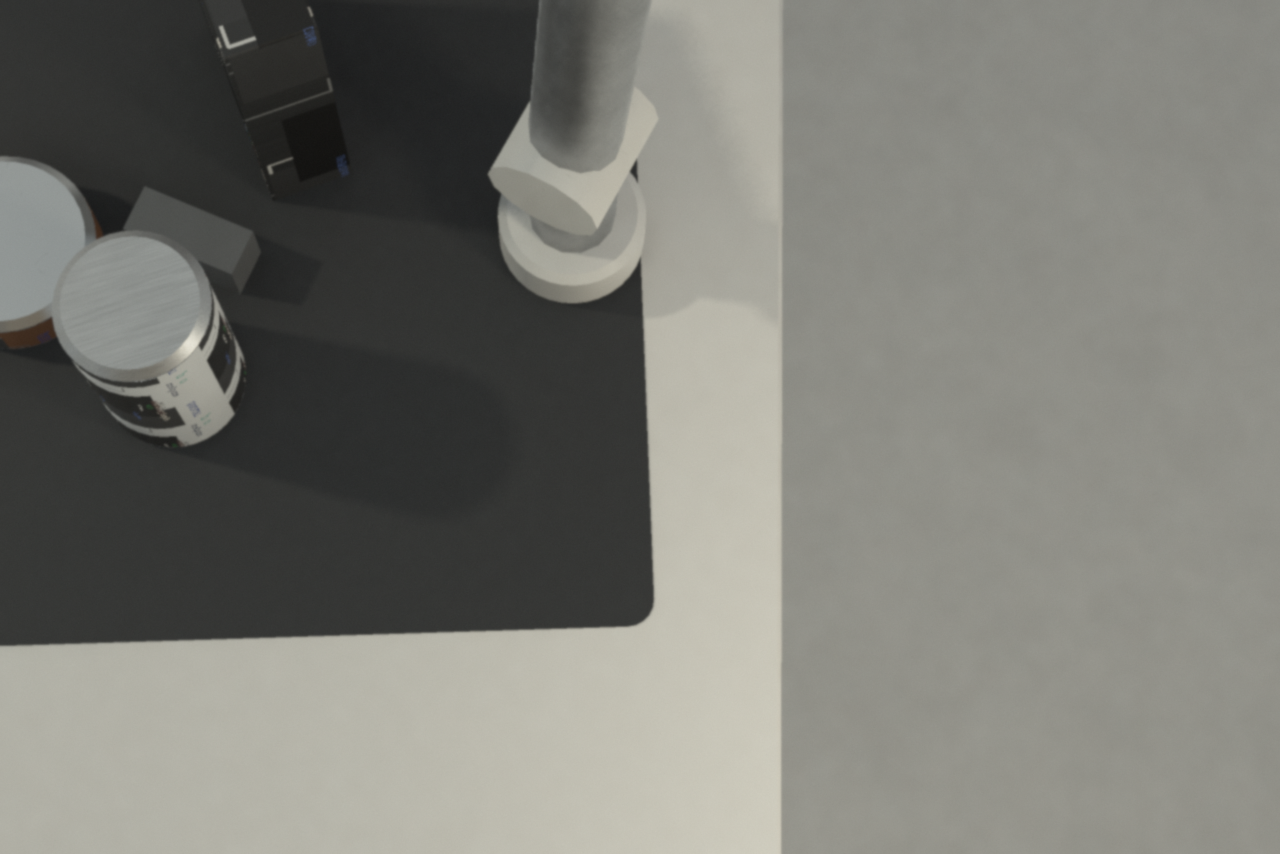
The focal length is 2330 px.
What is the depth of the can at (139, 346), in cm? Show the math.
True span ≈ 6.3 cm
Edge pixels: (88, 381), (215, 296)
Span in the image = √((215 - 88)² + (381 - 296)²) = 153 px
Distance from the camera = focal length · true span / span in the image = 2330 · 6.3 / 153 = 95.9 cm
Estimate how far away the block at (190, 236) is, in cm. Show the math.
True span ≈ 6.0 cm
Edge pixels: (133, 209), (253, 266)
Span in the image = √((253 - 133)² + (266 - 209)²) = 133 px
Distance from the camera = focal length · true span / span in the image = 2330 · 6.0 / 133 = 105.1 cm
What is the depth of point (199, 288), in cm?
97.4
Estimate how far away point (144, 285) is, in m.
0.973
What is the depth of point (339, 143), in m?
1.076
